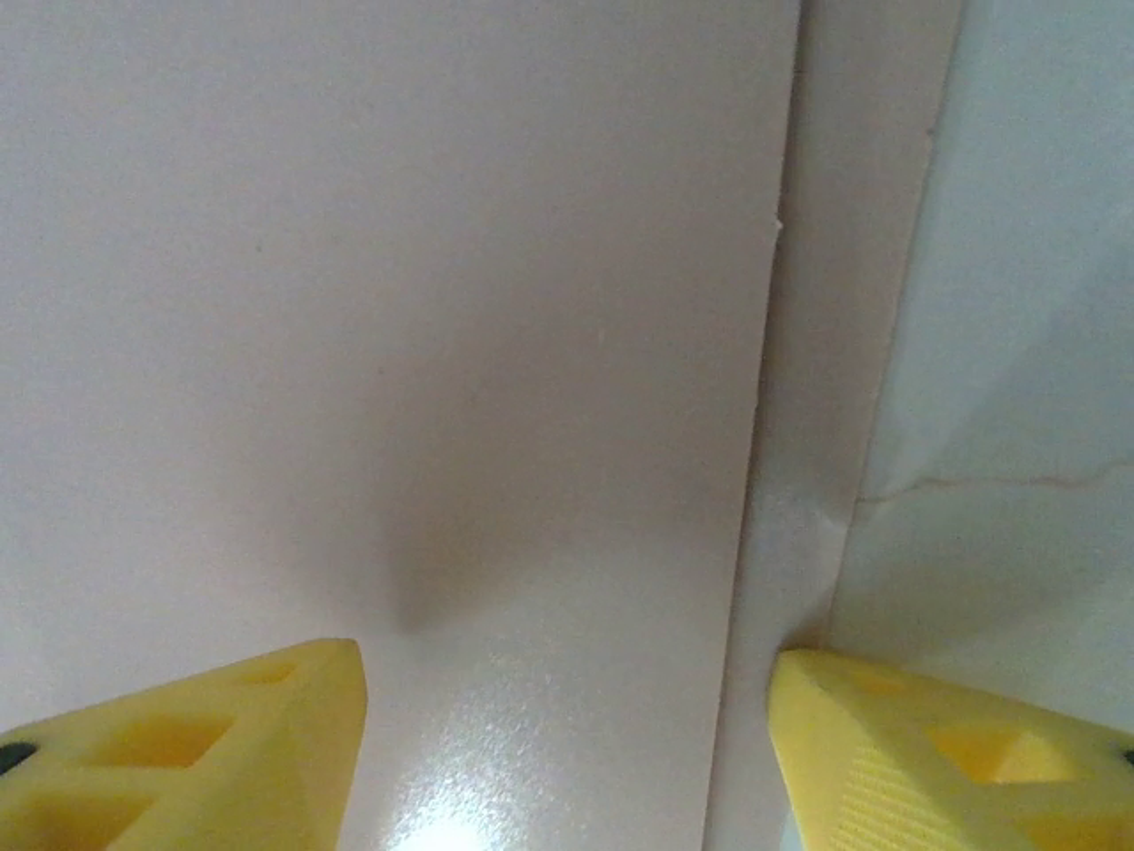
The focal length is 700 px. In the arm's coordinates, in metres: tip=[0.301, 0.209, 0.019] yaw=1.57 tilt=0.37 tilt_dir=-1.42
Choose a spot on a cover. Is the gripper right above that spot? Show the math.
Cover: at (390, 355)
Spot straight below the gripper: (589, 642)
Offset right in the image: about -0.027 m
Offset up in the image: about 0.040 m
Image right, in the arm's axes = (cos(yaw), sin(yaw)) = (cos(1.57), sin(1.57)) = (0.001, 1.000)
Image up, in the arm's axes = (-sin(yaw), cos(yaw)) = (-1.000, 0.001)
Move = offset right * image right + offset up * image up = -0.027 * (0.001, 1.000) + 0.040 * (-1.000, 0.001) = (-0.040, -0.027) m
Goal = tip + move = (0.301, 0.209) + (-0.040, -0.027) = (0.261, 0.182) m
Length of the move = sqrt((-0.040)^2 + (-0.027)^2) = 0.048 m
Lined up (within 0.02 m)? 0.048 >= 0.02, so no
